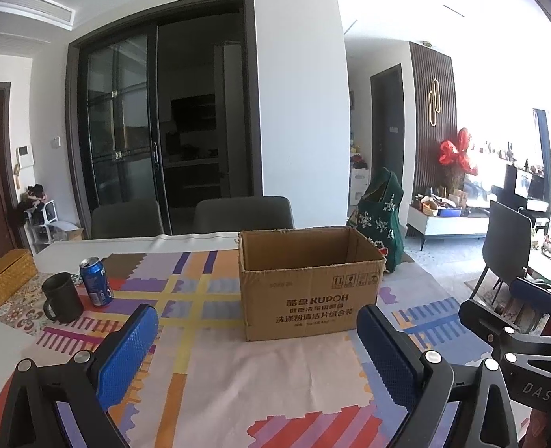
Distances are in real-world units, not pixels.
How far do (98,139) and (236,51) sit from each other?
4.131 ft

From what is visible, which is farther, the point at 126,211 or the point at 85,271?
the point at 126,211

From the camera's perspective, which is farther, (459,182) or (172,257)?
(459,182)

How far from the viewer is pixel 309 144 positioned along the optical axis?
150.7cm

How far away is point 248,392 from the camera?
0.287 metres

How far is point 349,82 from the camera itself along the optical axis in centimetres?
367.6

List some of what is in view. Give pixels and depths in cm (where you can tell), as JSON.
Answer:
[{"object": "blue soda can", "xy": [95, 282], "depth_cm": 41.6}, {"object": "black mug", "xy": [61, 303], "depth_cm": 35.3}, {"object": "woven yellow box", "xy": [6, 277]}, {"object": "open brown cardboard box", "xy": [309, 284], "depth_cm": 34.8}]

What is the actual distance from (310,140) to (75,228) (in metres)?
1.958

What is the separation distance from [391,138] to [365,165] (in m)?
0.673

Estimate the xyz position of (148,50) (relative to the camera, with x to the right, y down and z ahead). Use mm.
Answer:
(-889, -1298, 1253)

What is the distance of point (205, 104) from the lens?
2422 millimetres

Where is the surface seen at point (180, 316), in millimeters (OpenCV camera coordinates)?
(-192, 187, 440)

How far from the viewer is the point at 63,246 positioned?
760 millimetres

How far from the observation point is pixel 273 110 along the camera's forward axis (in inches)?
55.54

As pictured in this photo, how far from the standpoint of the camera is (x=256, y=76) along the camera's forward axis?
4.337 ft

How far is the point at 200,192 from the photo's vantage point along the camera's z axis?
2958mm

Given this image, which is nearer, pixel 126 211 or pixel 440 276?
pixel 126 211

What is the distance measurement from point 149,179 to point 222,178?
574mm
